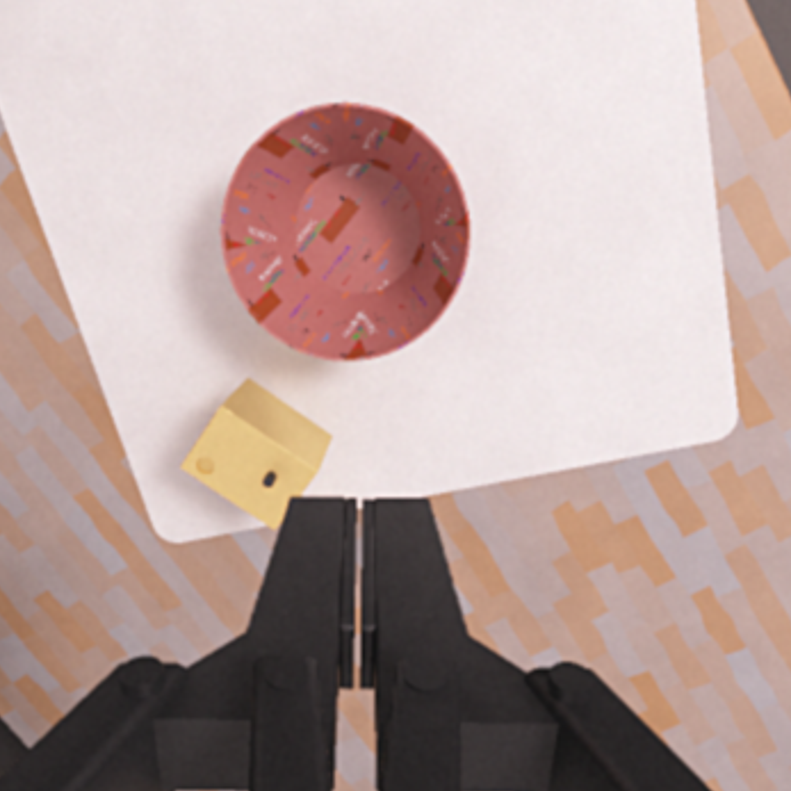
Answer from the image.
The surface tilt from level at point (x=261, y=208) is 68 degrees.
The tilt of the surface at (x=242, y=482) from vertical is 90 degrees.
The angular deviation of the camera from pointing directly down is 17 degrees.
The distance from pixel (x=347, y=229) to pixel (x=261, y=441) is 0.15 meters.
